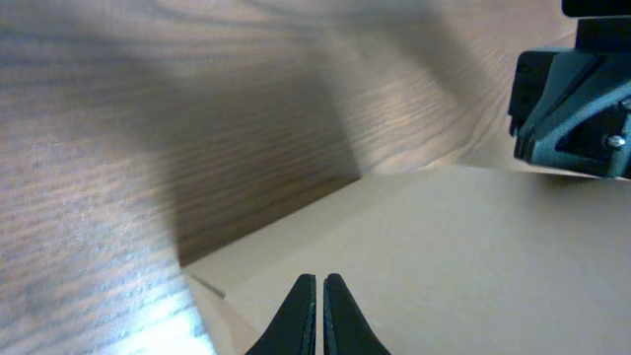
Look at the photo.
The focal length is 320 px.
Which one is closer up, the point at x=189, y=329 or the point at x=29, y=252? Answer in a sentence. I'd say the point at x=29, y=252.
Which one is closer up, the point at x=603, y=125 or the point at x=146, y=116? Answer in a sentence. I'd say the point at x=603, y=125.
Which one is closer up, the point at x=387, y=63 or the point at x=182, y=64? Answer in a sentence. I'd say the point at x=182, y=64.
